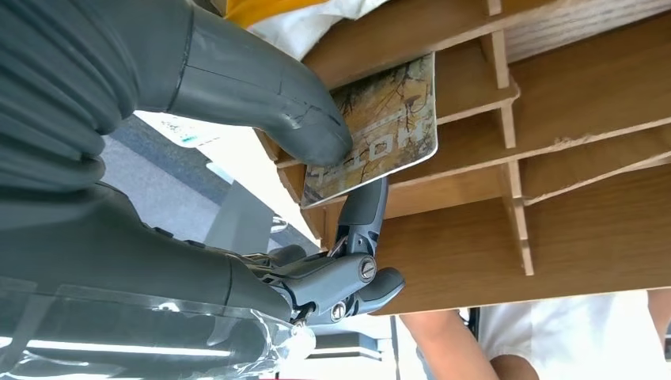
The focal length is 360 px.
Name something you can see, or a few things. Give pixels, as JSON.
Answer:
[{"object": "room key card", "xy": [380, 134]}]

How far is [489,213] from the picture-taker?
0.745 feet
